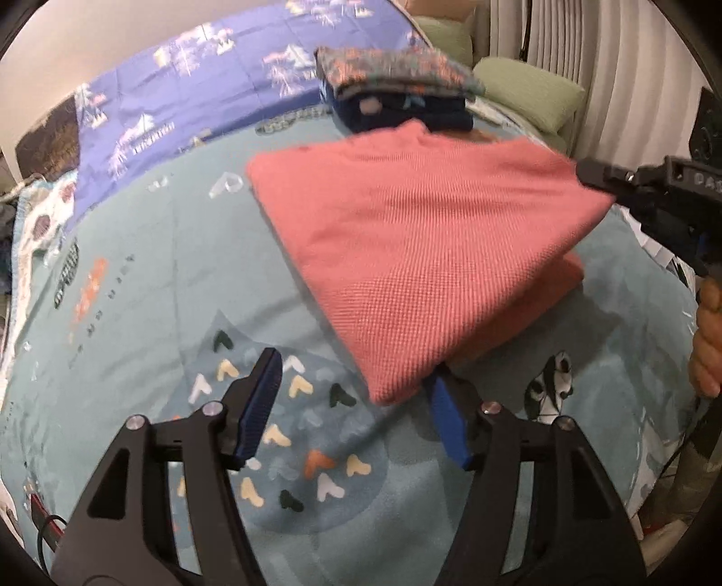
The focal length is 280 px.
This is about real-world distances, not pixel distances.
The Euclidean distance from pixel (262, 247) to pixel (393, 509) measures 19.8 cm.
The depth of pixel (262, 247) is 21.2 cm.
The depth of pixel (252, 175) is 24.2 cm.
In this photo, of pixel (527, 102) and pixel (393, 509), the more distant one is pixel (527, 102).
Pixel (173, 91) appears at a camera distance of 66.5 cm.
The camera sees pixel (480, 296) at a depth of 9.8 cm.
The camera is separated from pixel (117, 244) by 26.6 cm.
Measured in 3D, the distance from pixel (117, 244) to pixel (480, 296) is 39.5 cm.
